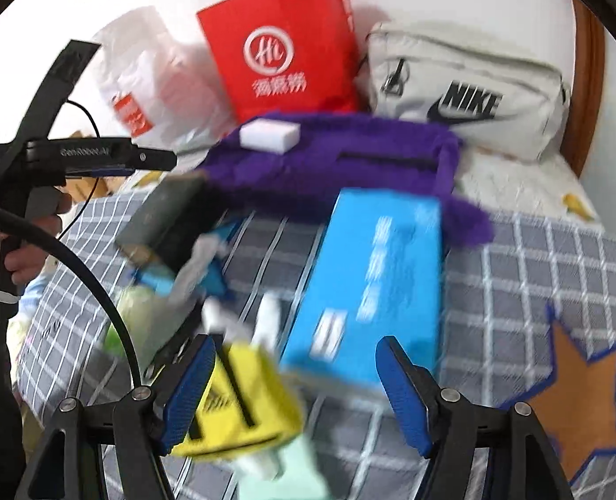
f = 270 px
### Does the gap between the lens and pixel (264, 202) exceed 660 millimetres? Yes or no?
no

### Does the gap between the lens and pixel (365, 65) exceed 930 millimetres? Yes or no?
no

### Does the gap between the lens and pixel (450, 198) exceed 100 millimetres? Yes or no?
yes

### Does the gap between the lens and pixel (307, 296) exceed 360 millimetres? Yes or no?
no

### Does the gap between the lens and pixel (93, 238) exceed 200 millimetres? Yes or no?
yes

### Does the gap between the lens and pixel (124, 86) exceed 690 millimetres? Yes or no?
no

